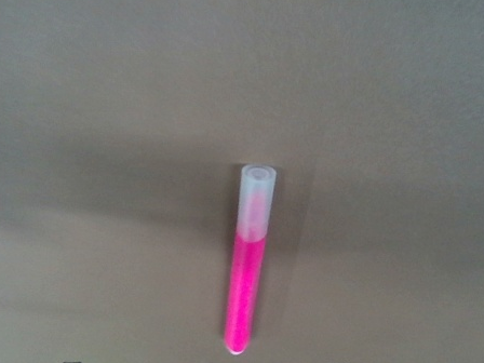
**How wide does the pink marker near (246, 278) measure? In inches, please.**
around 0.6 in

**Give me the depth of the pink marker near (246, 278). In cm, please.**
around 22.1 cm

